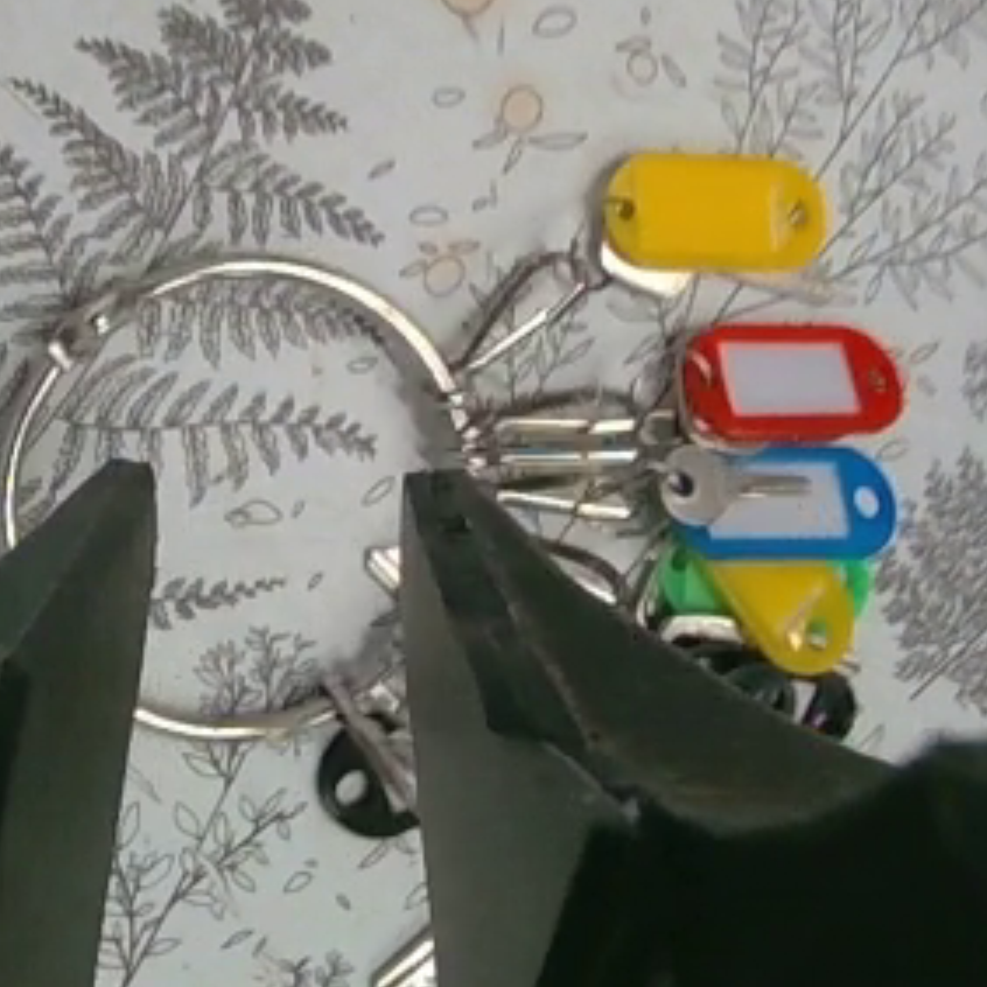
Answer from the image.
Counting pixel rows from the top of the image, which of the red-headed key at (757, 379) or the yellow key at (680, 211) has the lower row index?
1. the red-headed key
2. the yellow key
2.
If the image is read out row by row starting from the top, is the yellow key at (680, 211) reached after the red-headed key at (757, 379)?
1. yes
2. no
2.
